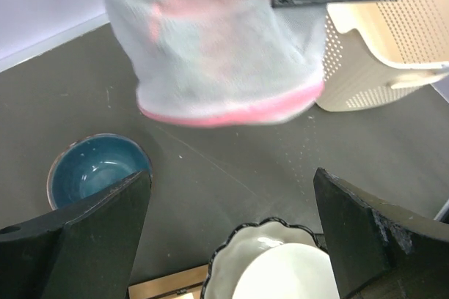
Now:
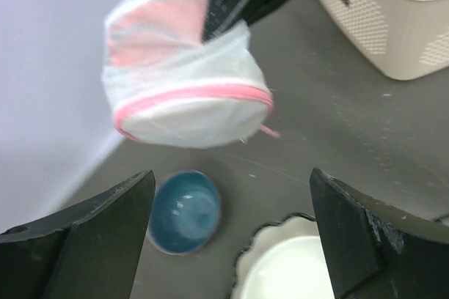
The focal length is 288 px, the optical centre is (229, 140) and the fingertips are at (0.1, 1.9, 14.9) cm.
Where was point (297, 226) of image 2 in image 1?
[271, 229]
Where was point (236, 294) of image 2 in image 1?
[208, 292]
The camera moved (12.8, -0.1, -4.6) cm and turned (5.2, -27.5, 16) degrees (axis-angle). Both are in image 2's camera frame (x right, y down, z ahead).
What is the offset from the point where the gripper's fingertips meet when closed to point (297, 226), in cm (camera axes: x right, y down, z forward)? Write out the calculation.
Match in image 1: (271, 229)
Lens distortion: small
Corrected for the turn = (271, 229) rotated by (-5.2, 27.5, -16) degrees = (478, 243)
Disparity in x = 478 - 297 = 181 px
Pixels from centre = 478 - 229 = 249 px
Depth = (focal length × move right - pixels from centre × move ahead) / disparity = (288 × 12.8 - 249 × (-4.6)) / 181 = (3686.4 - (-1145.4)) / 181 = 4831.8 / 181 = 26.7 cm
Right of the camera ≈ 6.4 cm
Down from the camera ≈ 8.1 cm
Offset = (right, down, depth) - fingertips = (6.4, 8.1, 26.7) - (0.1, 1.9, 14.9) = (6.3, 6.2, 11.8) cm
Between the fingers? no
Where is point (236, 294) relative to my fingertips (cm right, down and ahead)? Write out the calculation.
Match in image 1: (208, 292)
Lens distortion: small
Corrected for the turn = (208, 292) rotated by (-5.2, 27.5, -16) degrees = (413, 328)
Disparity in x = 413 - 236 = 177 px
Pixels from centre = 413 - 229 = 184 px
Depth = (focal length × move right - pixels from centre × move ahead) / disparity = (288 × 12.8 - 184 × (-4.6)) / 177 = (3686.4 - (-846.4)) / 177 = 4532.8 / 177 = 25.6 cm
Right of the camera ≈ 0.7 cm
Down from the camera ≈ 13.9 cm
Offset = (right, down, depth) - fingertips = (0.7, 13.9, 25.6) - (0.1, 1.9, 14.9) = (0.6, 12.0, 10.7) cm
Between the fingers? no
